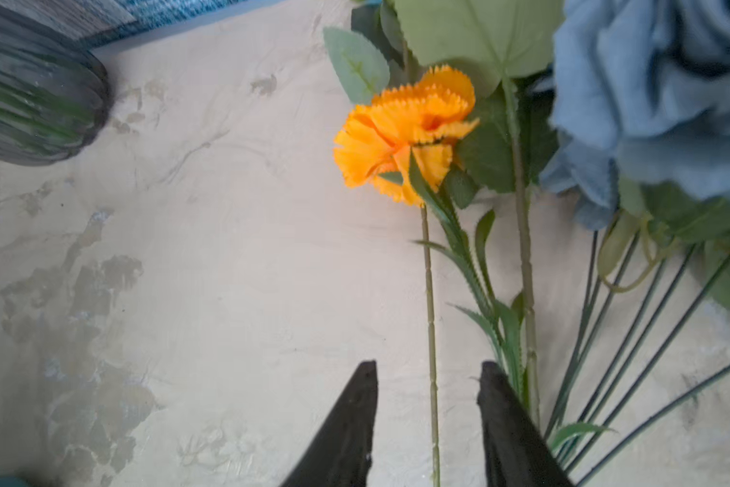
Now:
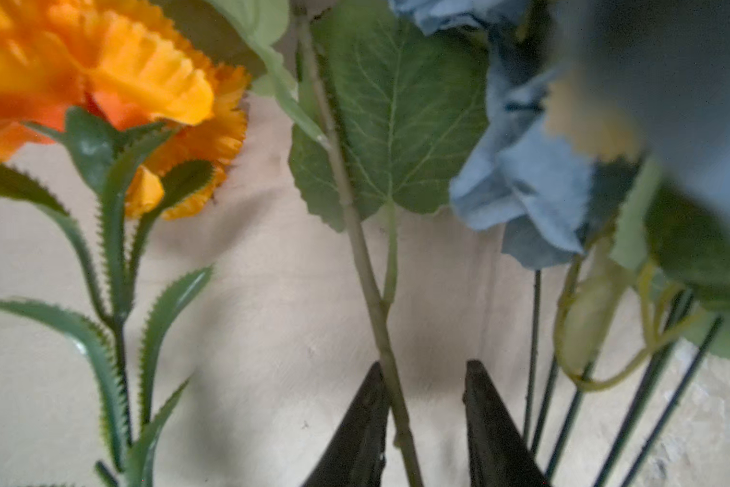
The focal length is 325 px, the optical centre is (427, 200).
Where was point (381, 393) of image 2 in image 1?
on the gripper
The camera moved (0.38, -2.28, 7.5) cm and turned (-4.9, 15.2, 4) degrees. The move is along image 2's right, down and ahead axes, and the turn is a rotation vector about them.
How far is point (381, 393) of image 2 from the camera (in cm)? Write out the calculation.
Same point in image 1: it moves with the camera, so can't triangulate
Estimated depth ≈ 8.1 cm
